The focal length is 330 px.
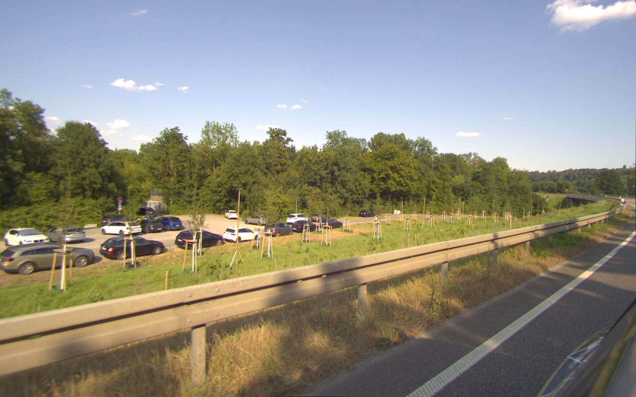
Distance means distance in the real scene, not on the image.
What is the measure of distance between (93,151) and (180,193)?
20.5 meters

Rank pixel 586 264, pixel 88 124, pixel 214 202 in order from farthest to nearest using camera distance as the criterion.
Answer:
pixel 214 202
pixel 88 124
pixel 586 264

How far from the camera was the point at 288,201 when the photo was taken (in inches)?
2115

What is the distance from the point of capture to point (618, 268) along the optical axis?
6.71 m

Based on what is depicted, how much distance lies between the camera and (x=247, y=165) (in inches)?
2227

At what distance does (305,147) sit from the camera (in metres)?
64.5

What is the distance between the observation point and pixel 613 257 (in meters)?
7.91

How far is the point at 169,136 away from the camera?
60505mm

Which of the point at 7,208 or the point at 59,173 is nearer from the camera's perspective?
the point at 7,208

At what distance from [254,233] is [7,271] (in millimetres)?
16587

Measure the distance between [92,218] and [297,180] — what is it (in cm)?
3235

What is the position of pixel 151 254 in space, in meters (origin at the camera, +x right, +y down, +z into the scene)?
(-12.66, 4.47, 25.68)

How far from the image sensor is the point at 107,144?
172 feet

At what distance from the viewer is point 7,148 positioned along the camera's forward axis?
3683cm

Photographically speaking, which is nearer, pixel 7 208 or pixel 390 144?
pixel 7 208

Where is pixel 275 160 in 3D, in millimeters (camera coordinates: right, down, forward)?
(-7673, -6624, 66126)

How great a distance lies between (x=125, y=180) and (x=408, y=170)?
59.3 meters

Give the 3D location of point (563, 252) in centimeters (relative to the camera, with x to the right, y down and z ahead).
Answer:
(608, 136, 801)

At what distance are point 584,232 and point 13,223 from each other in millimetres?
44253

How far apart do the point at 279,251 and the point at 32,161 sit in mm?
46180

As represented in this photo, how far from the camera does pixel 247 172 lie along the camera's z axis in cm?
5675

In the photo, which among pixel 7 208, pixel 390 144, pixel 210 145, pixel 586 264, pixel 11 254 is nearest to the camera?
pixel 586 264
